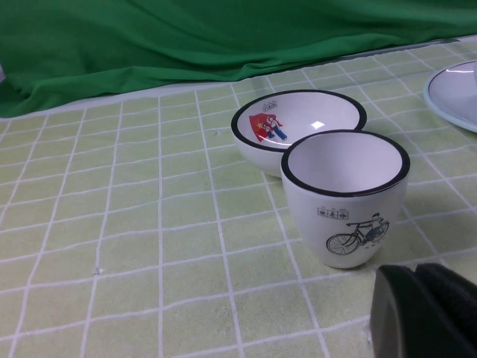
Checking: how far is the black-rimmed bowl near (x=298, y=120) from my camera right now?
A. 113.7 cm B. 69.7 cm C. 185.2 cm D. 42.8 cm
D. 42.8 cm
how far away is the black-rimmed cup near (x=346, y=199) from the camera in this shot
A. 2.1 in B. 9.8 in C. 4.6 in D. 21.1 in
B. 9.8 in
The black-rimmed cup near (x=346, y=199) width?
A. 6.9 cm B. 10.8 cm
A. 6.9 cm
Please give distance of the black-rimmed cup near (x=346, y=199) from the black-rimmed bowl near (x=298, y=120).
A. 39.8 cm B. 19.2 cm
B. 19.2 cm
